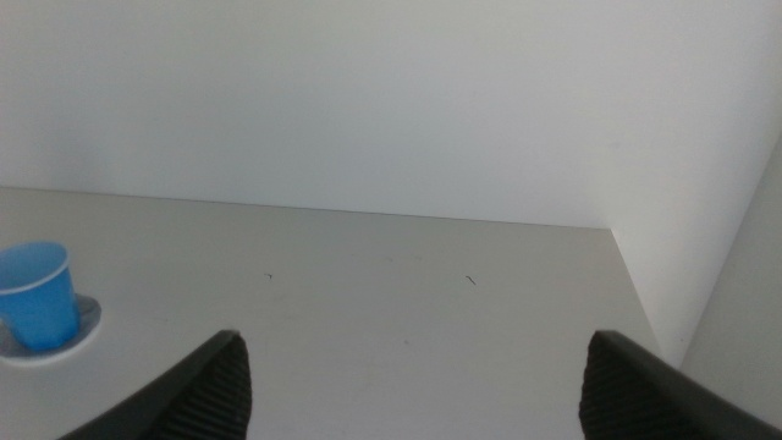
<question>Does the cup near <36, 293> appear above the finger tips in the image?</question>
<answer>Yes.</answer>
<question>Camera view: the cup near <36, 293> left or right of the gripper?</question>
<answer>Left.</answer>
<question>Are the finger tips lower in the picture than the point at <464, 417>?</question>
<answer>No.</answer>
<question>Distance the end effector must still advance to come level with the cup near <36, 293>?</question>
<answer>11.2 in.</answer>
